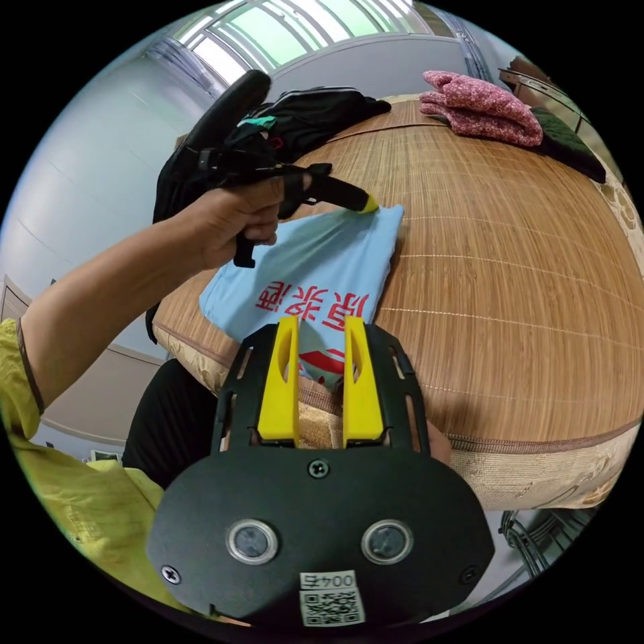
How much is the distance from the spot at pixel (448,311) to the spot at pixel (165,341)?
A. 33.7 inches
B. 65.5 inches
A.
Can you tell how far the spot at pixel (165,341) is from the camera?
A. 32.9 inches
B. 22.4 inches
B.
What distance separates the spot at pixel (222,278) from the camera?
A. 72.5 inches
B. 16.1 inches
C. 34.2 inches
B.
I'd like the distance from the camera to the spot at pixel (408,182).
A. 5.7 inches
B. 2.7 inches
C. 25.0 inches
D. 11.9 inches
D.
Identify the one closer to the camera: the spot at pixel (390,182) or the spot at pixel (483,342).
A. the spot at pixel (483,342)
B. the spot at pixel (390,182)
A.
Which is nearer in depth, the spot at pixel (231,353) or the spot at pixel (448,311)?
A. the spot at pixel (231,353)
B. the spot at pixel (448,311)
B.
